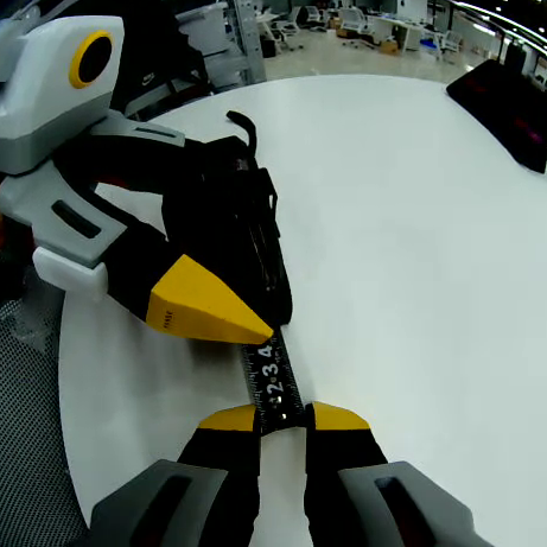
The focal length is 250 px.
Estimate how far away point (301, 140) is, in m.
0.220
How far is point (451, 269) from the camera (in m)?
0.148
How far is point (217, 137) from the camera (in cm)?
24.7
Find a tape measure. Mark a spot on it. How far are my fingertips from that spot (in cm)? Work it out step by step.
Where the fingertips would meet: pixel (290, 395), depth ~ 12.5 cm
Tape measure: pixel (272, 383), depth ~ 10.8 cm
Ahead = object depth - fingertip depth = 10.8 - 12.5 = -1.7 cm
Right of the fingertips ~ -0.9 cm
Down from the fingertips ~ -1.5 cm
Distance = sqrt(ahead**2 + right**2 + down**2) = sqrt((-1.7)**2 + (-0.9)**2 + (-1.5)**2) = 2.4 cm
